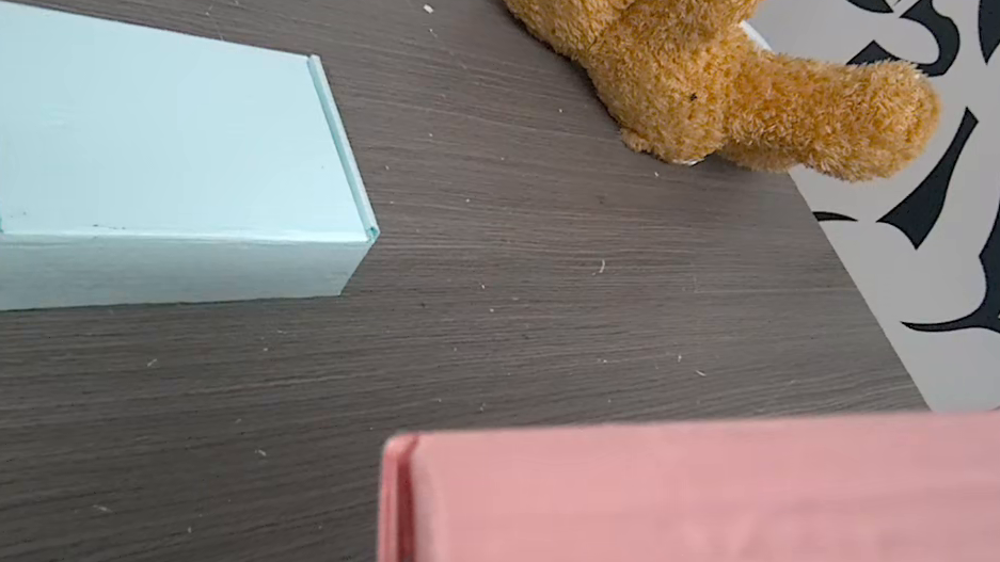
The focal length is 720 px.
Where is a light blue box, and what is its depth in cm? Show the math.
Location: (158, 157)
Edge pixels: (158, 30), (169, 301)
Apparent size = sqrt((169 - 158)^2 + (301 - 30)^2) = 271 px
True size ≈ 10.9 cm
Depth = focal length * true size / apparent size = 720 * 10.9 / 271 = 29.0 cm
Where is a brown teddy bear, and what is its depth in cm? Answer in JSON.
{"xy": [692, 85], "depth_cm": 49.5}
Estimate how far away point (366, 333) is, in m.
0.339
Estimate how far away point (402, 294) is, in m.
0.362
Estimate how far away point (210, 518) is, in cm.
26.2
